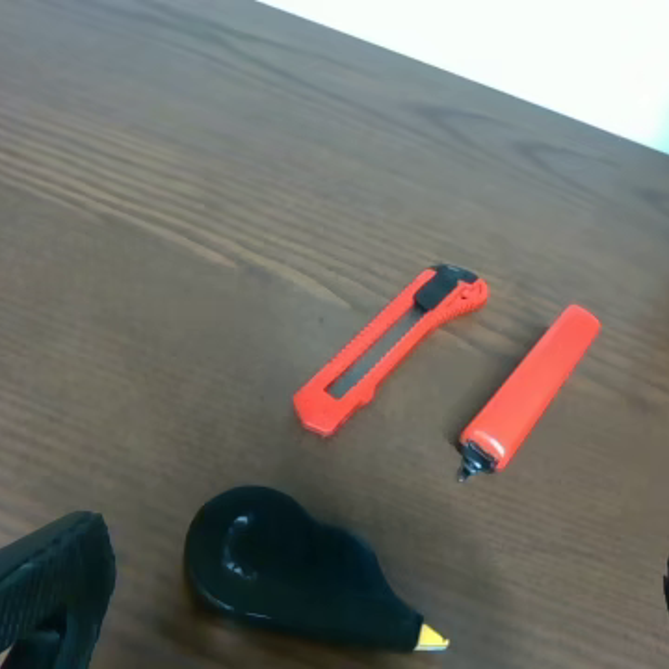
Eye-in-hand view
**Question:** If an object at the centre and the red cutter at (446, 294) were listed from left to right, would the red cutter be listed before or after the centre object?
**Answer:** after

**Question:** Would the red cutter appear on the left or right if this photo were shown mirrored?
**Answer:** left

